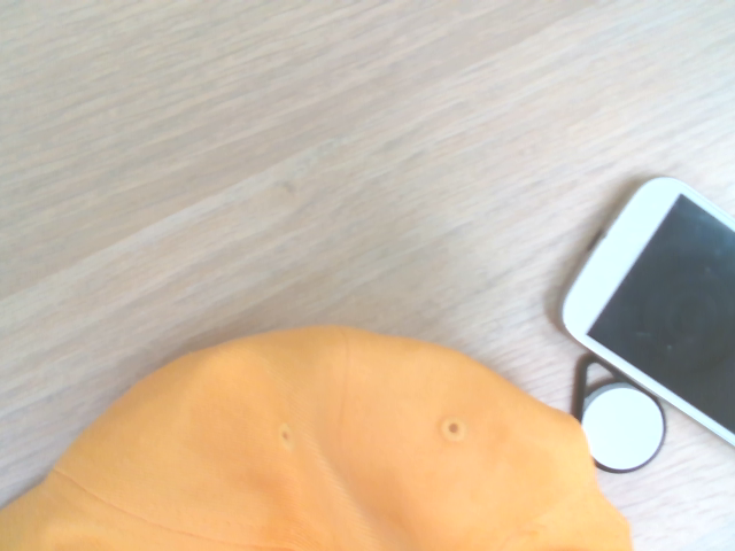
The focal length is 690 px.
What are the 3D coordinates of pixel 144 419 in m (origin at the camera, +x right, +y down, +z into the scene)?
(-0.063, 0.042, 0.196)

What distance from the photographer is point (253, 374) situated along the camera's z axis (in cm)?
19.2

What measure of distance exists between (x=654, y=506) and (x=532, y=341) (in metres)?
0.078

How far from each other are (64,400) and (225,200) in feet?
0.294

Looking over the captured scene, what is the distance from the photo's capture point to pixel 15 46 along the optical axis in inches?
9.32

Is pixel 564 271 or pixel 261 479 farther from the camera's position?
pixel 564 271

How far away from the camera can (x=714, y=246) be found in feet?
0.806

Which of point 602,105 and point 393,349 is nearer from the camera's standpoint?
point 393,349

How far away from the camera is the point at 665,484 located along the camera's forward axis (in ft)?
0.853

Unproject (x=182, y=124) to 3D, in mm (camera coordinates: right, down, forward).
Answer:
(-65, -50, 242)

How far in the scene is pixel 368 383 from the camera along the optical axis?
194 mm

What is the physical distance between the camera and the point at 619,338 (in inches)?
9.65

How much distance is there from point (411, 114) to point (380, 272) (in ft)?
0.187

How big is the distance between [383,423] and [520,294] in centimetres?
8.2

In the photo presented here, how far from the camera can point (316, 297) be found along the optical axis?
24.8 centimetres

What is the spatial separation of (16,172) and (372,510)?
16.4cm

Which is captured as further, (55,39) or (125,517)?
(55,39)

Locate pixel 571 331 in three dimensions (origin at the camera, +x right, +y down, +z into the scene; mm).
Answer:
(70, 22, 243)

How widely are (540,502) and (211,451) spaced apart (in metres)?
0.101

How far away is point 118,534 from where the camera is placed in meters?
0.190

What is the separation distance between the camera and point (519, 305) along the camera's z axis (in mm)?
252
